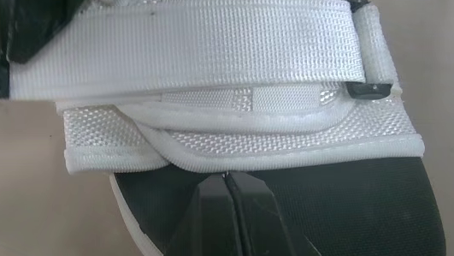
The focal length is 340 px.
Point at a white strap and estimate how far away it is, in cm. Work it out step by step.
Position in the image: (158, 48)
Endpoints: (38, 55), (357, 36)
Span in the image = sqrt((357 - 38)^2 + (55 - 36)^2) = 320 px
True span ≈ 10.2 cm
Distance = focal length * true span / span in the image = 340 * 10.2 / 320 = 10.8 cm
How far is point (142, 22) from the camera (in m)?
0.101
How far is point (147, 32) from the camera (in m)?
0.101
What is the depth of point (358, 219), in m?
0.100
